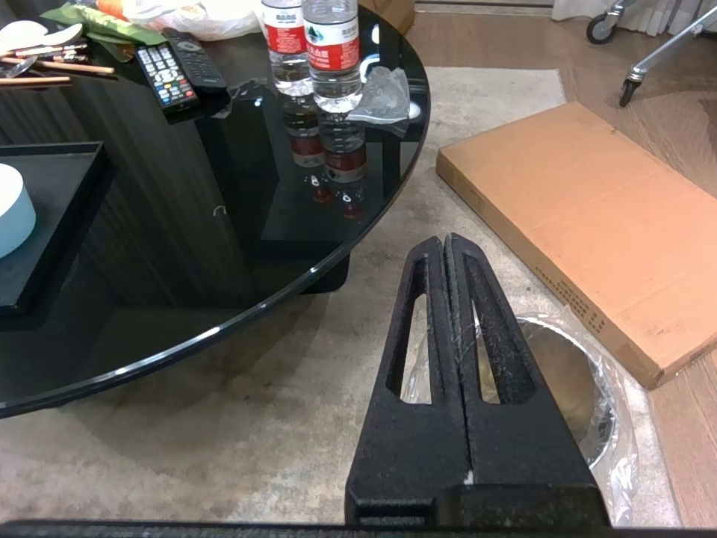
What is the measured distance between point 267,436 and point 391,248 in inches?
18.26

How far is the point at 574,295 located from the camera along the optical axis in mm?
890

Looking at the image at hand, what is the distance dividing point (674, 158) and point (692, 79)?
43.5 centimetres

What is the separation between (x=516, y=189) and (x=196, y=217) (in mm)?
745

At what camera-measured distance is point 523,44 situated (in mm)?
1583

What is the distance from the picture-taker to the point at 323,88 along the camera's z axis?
2.032 ft

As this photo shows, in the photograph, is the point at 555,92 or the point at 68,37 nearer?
the point at 68,37

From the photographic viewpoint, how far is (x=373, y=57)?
2.319 ft

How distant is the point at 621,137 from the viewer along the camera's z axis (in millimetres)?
1135

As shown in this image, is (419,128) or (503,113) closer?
(419,128)

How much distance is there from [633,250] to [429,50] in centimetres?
100.7

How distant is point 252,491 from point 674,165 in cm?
123.7

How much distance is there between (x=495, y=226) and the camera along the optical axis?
1.048 metres

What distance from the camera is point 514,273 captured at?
3.232 ft

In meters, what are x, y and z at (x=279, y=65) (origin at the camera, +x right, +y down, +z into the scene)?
(-0.102, -0.266, 0.638)

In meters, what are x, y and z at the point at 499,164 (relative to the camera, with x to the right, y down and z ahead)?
(0.330, -0.245, 1.097)

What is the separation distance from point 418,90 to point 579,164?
1.992 ft

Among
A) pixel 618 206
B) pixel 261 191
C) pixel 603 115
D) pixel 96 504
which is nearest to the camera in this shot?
pixel 261 191

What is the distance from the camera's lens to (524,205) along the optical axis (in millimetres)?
1010

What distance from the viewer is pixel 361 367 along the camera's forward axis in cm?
88.1

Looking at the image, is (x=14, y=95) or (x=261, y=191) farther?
(x=14, y=95)

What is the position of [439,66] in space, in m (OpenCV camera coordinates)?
(0.259, -0.645, 1.507)

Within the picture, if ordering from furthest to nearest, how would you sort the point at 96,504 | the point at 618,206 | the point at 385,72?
the point at 618,206, the point at 96,504, the point at 385,72
